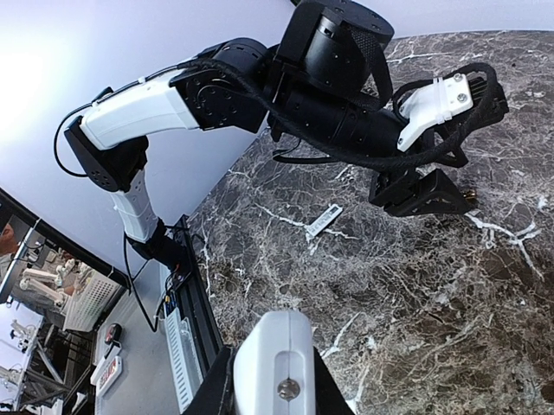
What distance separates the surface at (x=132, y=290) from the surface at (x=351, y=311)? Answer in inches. 29.2 in
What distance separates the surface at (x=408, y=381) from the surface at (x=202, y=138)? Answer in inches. 29.3 in
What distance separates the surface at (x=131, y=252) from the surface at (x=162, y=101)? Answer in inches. 28.2 in
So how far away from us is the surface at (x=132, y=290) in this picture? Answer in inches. 32.3 in
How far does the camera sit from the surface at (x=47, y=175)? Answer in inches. 26.5 in
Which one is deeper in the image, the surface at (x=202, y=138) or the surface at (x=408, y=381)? the surface at (x=202, y=138)
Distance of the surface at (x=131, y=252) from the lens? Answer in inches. 33.3 in
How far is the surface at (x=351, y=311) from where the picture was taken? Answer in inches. 11.7 in
